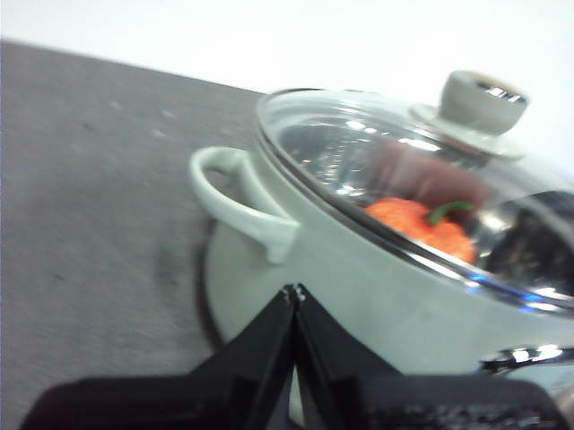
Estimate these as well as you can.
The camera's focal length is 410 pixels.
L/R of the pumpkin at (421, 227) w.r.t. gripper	right
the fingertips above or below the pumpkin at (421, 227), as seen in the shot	below
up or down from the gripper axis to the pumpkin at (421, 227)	down
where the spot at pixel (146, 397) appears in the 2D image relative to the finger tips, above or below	below
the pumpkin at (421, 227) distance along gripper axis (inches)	5.6
